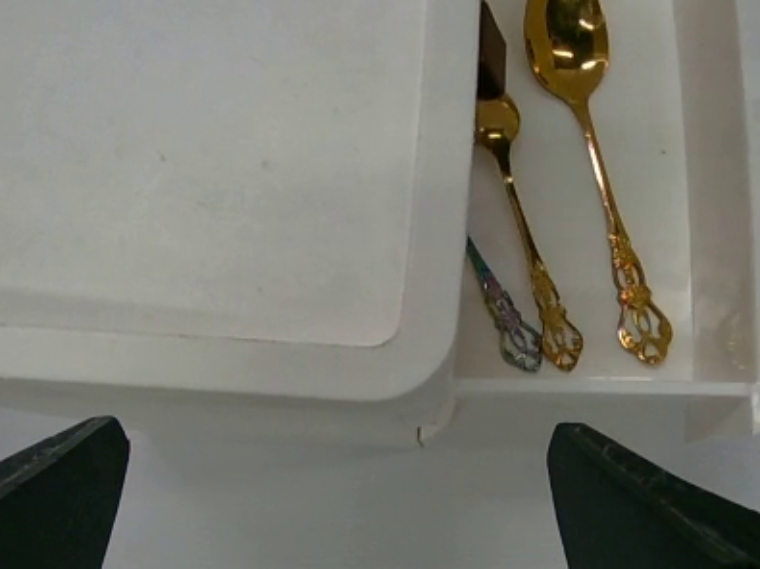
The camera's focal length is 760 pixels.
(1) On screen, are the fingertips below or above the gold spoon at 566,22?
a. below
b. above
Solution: a. below
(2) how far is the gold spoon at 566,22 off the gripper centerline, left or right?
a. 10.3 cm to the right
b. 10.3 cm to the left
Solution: a. 10.3 cm to the right
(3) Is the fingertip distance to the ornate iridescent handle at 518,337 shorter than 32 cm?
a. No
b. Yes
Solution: b. Yes
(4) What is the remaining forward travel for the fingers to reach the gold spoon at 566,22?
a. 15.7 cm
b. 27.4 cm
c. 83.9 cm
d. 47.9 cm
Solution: b. 27.4 cm
